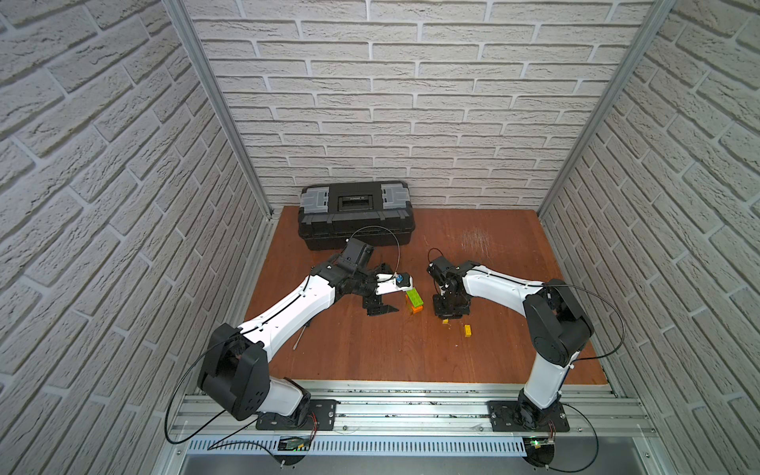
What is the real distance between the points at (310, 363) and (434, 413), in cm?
37.5
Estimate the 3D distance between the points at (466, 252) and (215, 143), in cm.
93.4
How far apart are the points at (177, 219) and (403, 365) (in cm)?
72.8
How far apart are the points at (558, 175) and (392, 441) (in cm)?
106.7
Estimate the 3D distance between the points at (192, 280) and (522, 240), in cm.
113.4
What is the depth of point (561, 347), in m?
0.48
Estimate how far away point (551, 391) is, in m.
0.59
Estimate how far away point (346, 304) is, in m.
0.96
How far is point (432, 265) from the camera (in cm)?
80.1
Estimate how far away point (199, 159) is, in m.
0.82
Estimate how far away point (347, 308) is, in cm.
95.6
